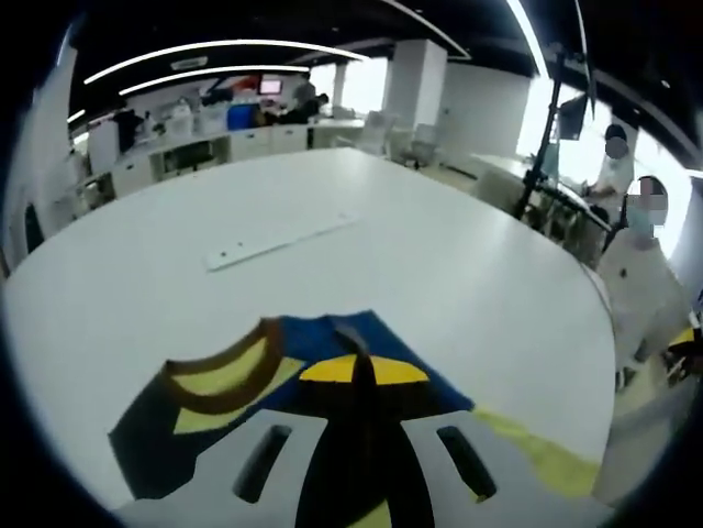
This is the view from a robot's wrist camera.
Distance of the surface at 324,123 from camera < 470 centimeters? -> yes
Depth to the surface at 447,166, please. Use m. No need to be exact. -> 4.51 meters
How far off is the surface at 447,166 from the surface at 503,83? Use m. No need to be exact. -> 2.31 meters
